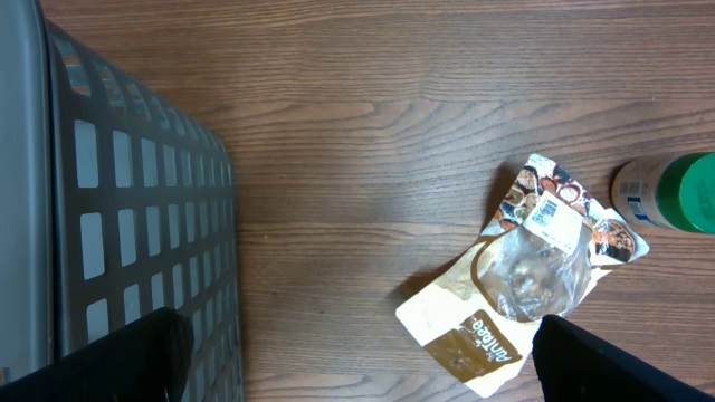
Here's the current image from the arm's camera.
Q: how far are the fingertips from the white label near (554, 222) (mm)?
Distance from the claw tips to the white label near (554, 222) is estimated at 283 millimeters.

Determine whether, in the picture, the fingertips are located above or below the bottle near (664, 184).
In the picture, the fingertips are below the bottle near (664, 184).

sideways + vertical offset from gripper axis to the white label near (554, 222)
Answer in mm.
To line the gripper up with the white label near (554, 222) in its own frame, it should move 173 millimeters to the right and 84 millimeters down.

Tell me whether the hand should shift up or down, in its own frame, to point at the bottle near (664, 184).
For pointing at the bottle near (664, 184), the required vertical shift in gripper coordinates is down.

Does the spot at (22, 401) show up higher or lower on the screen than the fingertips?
The spot at (22, 401) is lower in the frame.

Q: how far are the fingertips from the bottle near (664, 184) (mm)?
Distance from the claw tips to the bottle near (664, 184) is estimated at 321 millimeters.

